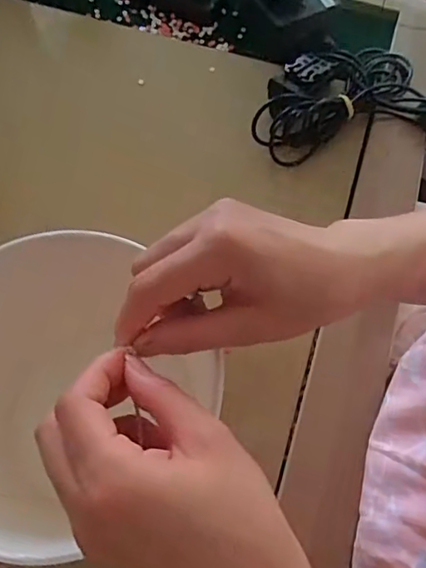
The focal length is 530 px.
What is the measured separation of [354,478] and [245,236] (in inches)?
9.11

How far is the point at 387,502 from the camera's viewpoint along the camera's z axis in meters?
0.333

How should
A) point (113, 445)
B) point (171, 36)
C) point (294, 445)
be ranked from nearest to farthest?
point (113, 445)
point (294, 445)
point (171, 36)

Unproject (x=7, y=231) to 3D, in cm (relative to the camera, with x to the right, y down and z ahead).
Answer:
(-23.0, -5.9, 60.3)

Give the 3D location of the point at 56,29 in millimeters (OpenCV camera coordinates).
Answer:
(-153, -248, 519)

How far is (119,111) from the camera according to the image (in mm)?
537

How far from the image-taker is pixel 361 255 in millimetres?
261

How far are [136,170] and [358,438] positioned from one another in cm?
35.2

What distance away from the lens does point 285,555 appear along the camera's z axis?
20.5 cm

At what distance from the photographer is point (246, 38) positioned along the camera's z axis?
543mm

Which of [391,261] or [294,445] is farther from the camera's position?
[294,445]

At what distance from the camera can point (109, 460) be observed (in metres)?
0.194

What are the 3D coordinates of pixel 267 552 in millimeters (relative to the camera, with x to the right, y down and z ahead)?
(20, 99, 199)

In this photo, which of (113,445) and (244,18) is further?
(244,18)

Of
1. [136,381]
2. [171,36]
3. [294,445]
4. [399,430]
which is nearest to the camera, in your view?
[136,381]

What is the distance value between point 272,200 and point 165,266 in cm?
27.3

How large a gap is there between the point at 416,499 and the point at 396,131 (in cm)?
33.5

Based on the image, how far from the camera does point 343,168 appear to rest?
0.476 m

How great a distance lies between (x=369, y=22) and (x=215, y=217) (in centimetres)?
39.8

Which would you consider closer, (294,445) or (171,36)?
(294,445)

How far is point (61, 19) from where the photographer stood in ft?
1.731

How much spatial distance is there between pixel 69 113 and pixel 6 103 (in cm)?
6.3

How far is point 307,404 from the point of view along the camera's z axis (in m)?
0.398
